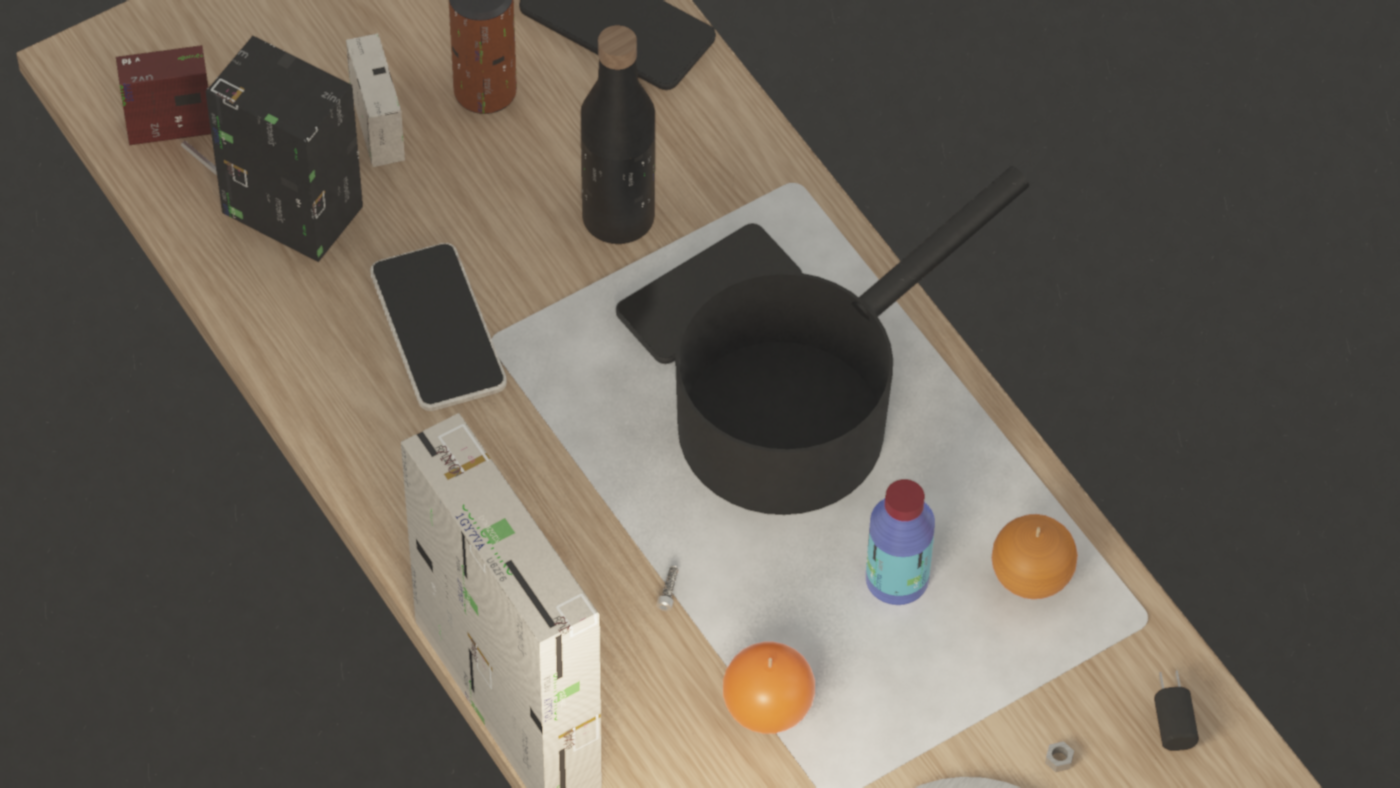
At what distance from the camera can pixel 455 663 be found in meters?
3.321

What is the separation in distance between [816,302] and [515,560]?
0.465m

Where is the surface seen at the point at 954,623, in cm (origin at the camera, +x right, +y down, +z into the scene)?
(19.7, 17.7, 338.1)

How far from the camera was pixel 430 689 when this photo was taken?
14.429 ft

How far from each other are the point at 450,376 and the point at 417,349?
0.123 feet

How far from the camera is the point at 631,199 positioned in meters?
3.529

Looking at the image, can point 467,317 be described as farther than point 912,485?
Yes

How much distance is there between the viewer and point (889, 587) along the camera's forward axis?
132.63 inches

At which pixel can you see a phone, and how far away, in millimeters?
[651, 22], 3694 millimeters

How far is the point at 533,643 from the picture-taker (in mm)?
3084

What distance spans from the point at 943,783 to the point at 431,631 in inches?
16.05

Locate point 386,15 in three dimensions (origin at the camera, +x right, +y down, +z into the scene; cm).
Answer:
(-26.6, -32.1, 370.6)

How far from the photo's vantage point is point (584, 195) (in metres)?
3.550

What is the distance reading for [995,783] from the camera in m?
3.289

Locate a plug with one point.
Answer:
(1176, 717)

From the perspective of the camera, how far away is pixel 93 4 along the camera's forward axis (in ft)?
15.996

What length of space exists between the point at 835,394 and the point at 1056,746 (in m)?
0.360

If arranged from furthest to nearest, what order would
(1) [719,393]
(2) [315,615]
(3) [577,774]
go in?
(2) [315,615], (1) [719,393], (3) [577,774]

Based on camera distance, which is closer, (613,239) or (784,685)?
(784,685)
